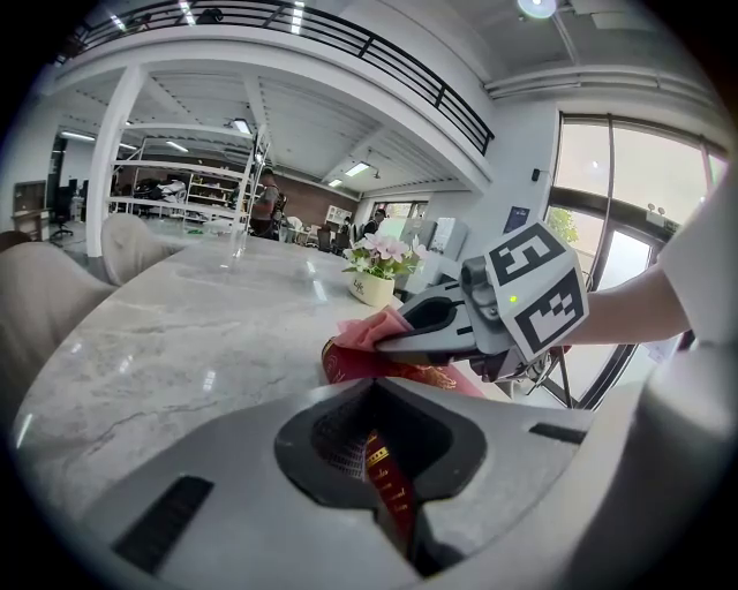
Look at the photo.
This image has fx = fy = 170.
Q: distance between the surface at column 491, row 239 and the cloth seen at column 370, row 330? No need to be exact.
308 centimetres

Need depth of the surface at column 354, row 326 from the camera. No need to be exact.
18 centimetres

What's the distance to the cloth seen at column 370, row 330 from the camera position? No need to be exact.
17 centimetres

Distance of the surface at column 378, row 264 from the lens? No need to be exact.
45 centimetres

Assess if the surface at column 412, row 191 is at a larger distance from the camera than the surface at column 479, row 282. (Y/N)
Y

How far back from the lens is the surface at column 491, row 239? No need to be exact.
239 centimetres

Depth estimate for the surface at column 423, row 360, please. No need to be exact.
16 centimetres

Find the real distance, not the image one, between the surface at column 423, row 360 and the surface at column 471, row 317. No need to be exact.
6 centimetres

